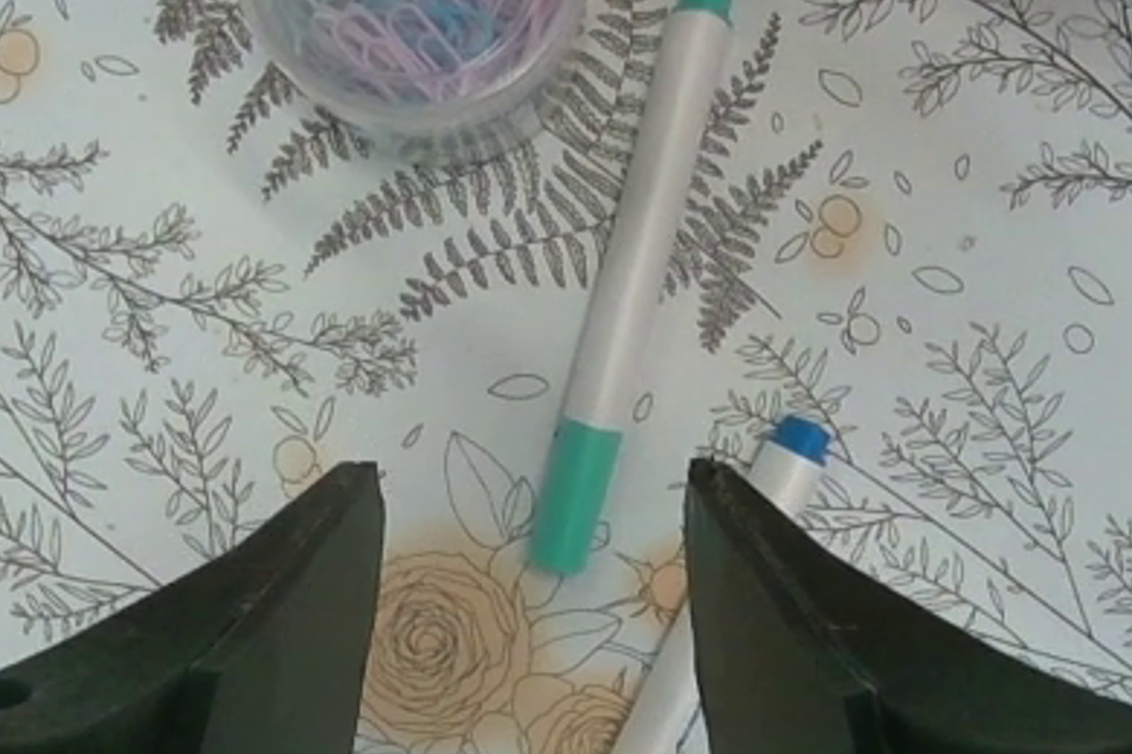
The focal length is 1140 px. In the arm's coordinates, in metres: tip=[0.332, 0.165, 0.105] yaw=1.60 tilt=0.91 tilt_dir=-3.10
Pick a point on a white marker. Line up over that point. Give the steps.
White marker: at (613, 343)
Going straight down, the gripper lands at: (541, 449)
Offset right in the image ≈ 0.015 m
Offset up in the image ≈ 0.022 m
Image right, in the arm's axes = (cos(yaw), sin(yaw)) = (cos(1.60), sin(1.60)) = (-0.029, 1.000)
Image up, in the arm's axes = (-sin(yaw), cos(yaw)) = (-1.000, -0.029)
Move = offset right × image right + offset up × image up = 0.015 × (-0.029, 1.000) + 0.022 × (-1.000, -0.029) = (-0.022, 0.014) m
Goal = tip + move = (0.332, 0.165) + (-0.022, 0.014) = (0.310, 0.179) m
Distance to move = √((-0.022)² + 0.014²) = 0.026 m
Lined up before moving (within 0.02 m)? 0.026 ≥ 0.02, so no
